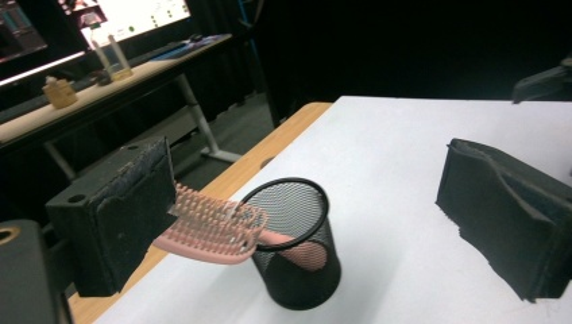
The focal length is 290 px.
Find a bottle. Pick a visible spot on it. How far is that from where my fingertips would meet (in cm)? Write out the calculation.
Where the fingertips would meet: at (311, 167), depth ≈ 11.2 cm
Bottle: at (108, 50), depth ≈ 113.6 cm
Ahead = object depth - fingertip depth = 113.6 - 11.2 = 102.4 cm
Right of the fingertips ≈ -70.3 cm
Down from the fingertips ≈ -43.8 cm
Distance = √(ahead² + right² + down²) = √(102.4² + (-70.3)² + (-43.8)²) = 131.7 cm
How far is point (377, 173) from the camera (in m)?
0.425
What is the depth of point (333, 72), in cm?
139.8
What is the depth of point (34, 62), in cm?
121.7
